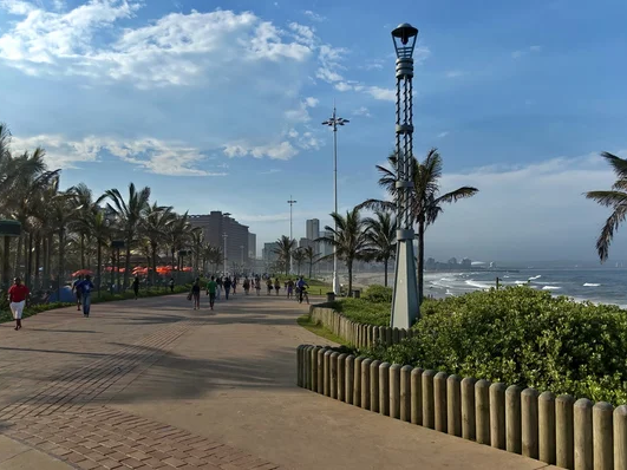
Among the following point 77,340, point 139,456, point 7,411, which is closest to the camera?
point 139,456

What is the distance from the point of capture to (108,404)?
241 inches

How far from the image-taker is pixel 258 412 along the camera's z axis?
573 centimetres

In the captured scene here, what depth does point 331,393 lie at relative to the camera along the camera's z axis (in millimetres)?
6400

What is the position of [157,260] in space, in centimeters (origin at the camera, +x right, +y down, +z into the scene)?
(-1925, 315, 6385)

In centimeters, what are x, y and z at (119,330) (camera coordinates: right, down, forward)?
(-534, 262, 1427)

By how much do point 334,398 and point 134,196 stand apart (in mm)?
34776

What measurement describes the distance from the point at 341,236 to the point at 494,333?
2867 centimetres

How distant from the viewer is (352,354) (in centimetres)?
654

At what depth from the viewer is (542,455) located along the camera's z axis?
163 inches

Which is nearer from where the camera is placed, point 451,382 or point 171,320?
point 451,382

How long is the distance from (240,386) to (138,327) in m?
8.94

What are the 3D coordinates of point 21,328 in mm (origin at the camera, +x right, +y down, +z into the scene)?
(-8121, 2616, 14425)

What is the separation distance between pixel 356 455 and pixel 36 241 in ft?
119

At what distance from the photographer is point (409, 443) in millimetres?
4641

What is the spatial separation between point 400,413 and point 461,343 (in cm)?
121

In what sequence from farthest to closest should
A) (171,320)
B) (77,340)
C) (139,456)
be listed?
(171,320) > (77,340) > (139,456)

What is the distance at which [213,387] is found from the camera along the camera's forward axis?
7015 mm

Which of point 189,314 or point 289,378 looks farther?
point 189,314

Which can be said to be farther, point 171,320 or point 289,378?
point 171,320

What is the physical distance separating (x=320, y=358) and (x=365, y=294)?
1566cm

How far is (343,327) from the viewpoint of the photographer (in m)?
12.3

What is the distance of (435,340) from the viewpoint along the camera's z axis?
21.0ft
